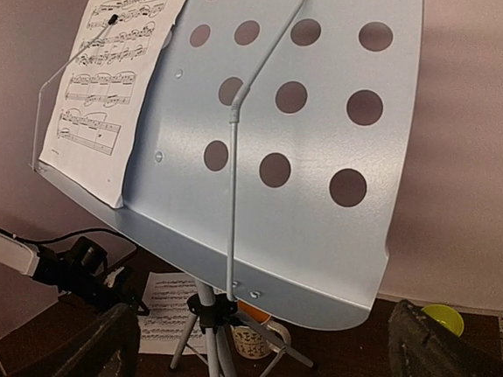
Which sideways direction, as seen in the image, moves the gripper toward the stand @ (213, 310)? Left
do the fingertips undershoot the stand @ (213, 310) when the gripper goes 8 cm forward? Yes
